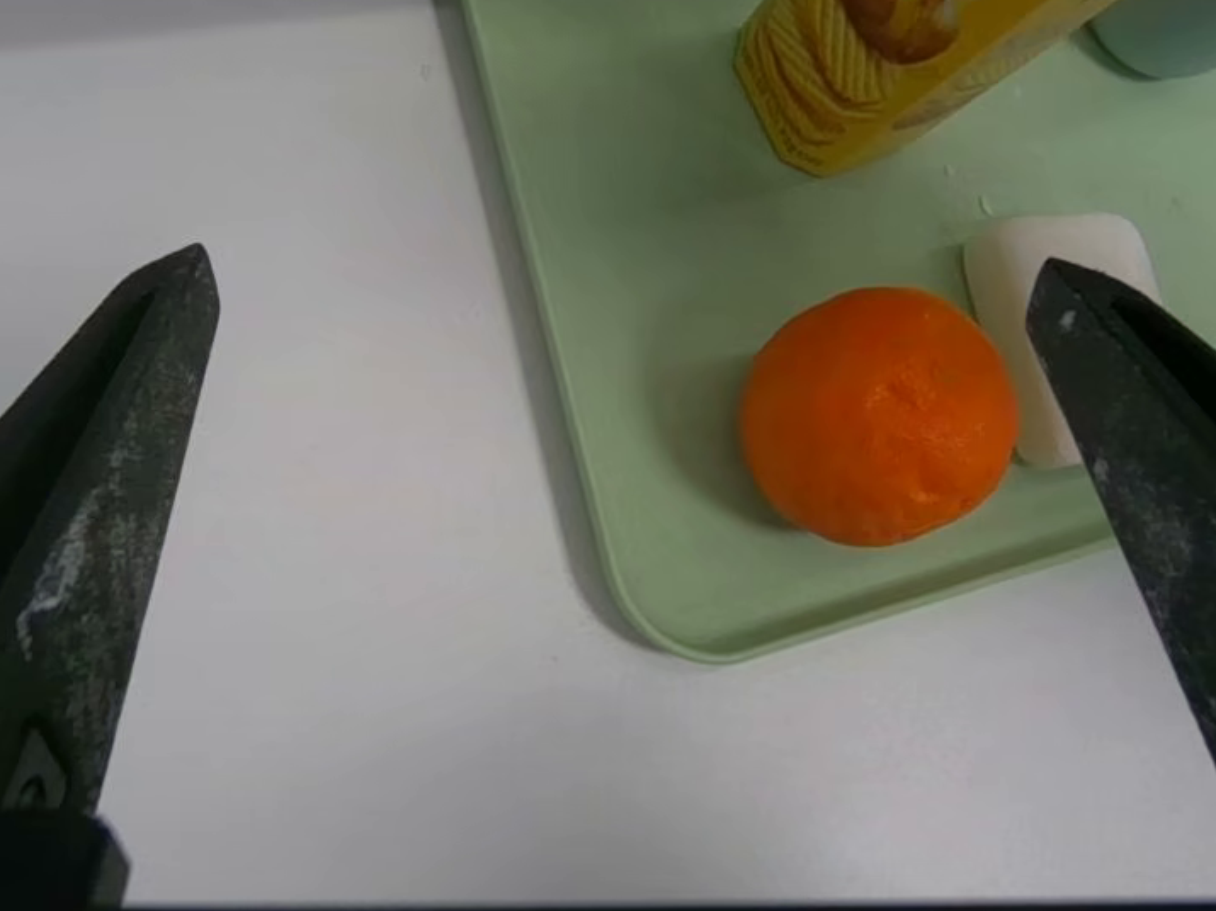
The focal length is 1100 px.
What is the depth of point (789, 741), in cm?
32.8
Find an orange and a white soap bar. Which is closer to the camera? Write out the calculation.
Orange: pixel (880, 410), depth ≈ 28.5 cm
White soap bar: pixel (1000, 274), depth ≈ 36.7 cm
Depths: 28.5 < 36.7
Closer: orange
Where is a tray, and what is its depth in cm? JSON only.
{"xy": [691, 240], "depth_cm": 36.2}
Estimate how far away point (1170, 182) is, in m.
0.427
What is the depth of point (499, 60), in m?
0.361
